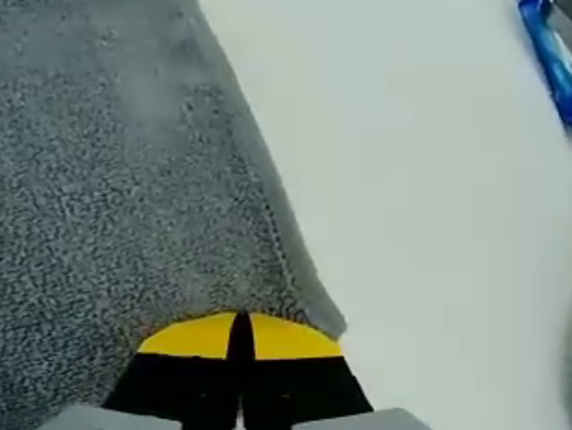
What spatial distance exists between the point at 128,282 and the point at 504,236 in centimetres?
21.1

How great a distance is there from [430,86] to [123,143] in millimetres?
172

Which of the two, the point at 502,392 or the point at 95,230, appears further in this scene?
the point at 502,392

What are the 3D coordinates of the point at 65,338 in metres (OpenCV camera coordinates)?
(-0.062, 0.039, 0.097)

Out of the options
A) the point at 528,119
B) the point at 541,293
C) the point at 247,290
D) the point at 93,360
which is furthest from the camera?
the point at 528,119

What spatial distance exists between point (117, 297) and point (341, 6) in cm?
17.6

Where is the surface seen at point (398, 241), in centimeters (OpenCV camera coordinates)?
(5.0, 1.3, 17.0)

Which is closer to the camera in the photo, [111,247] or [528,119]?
[111,247]

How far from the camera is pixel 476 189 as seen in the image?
209 mm

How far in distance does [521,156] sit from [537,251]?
0.07m

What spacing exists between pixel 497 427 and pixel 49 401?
23.5 centimetres

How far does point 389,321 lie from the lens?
16.0 cm

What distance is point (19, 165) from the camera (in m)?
0.10

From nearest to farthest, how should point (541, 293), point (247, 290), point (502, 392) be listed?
1. point (247, 290)
2. point (502, 392)
3. point (541, 293)

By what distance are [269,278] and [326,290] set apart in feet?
0.10

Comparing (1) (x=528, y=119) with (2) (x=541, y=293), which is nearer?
(2) (x=541, y=293)

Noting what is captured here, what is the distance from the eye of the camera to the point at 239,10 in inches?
6.01

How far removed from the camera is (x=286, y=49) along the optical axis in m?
0.16

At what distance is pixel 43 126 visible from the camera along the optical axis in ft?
0.34

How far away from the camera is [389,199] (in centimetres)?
17.2

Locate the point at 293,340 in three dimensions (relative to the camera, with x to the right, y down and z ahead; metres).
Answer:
(0.003, 0.032, 0.098)

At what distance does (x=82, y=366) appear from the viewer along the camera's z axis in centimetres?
9.8

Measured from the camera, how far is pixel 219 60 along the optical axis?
0.463 feet
